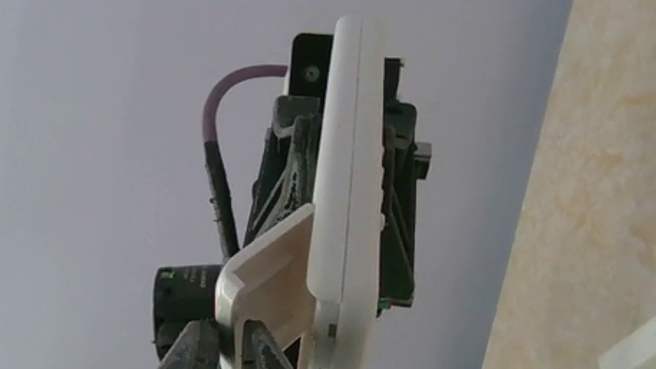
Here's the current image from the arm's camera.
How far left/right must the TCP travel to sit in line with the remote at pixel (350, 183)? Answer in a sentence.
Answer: Relative to the jaws, the side-to-side position of the remote at pixel (350, 183) is 3.0 cm right.
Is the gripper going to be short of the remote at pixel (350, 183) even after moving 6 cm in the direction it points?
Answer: no
